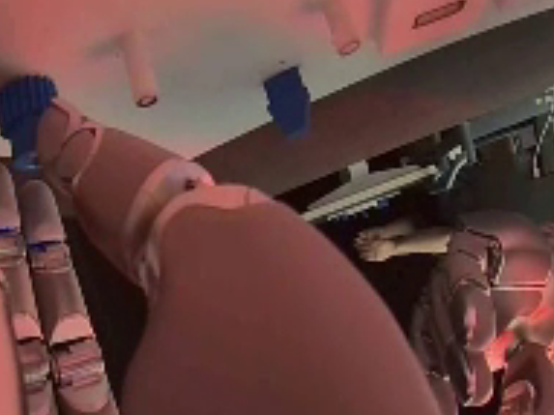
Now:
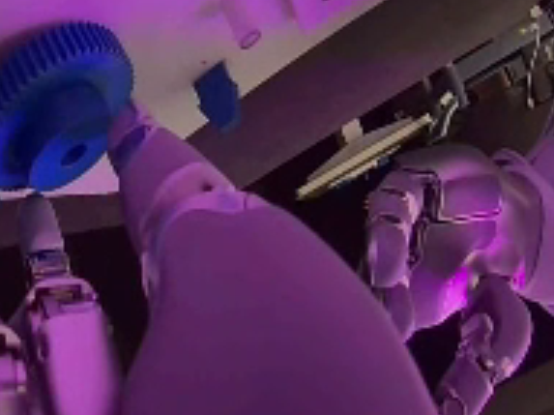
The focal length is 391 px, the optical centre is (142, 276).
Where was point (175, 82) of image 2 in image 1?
[243, 76]
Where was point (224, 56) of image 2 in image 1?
[303, 61]
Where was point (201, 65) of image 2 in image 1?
[279, 64]
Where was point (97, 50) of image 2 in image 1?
moved
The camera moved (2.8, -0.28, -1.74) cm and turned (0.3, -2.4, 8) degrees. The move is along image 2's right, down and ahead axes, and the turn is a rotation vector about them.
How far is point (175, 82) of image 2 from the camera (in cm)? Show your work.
In image 1: (243, 76)
Lens distortion: too large to triangulate
Depth by eye ≈ 18.0 cm
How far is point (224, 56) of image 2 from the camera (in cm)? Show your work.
In image 1: (303, 61)
Lens distortion: too large to triangulate
Depth by eye ≈ 17.7 cm
